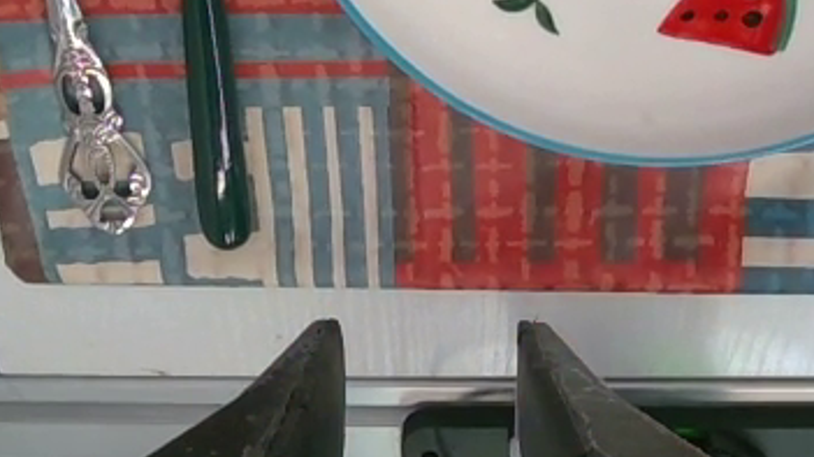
Q: If the photo were rotated a quarter turn clockwise, would the dark green handle at (226, 205) end up nearer the bottom or top?
1) bottom
2) top
A: 2
Q: If the silver fork at (105, 175) were pushed farther away from the gripper in the camera view, which side of the gripper would it end up on, right or left?
1) right
2) left
A: 2
Q: To drag the silver fork at (105, 175) toward the middle of the image, which side of it do you hold, right or left?
1) right
2) left
A: 1
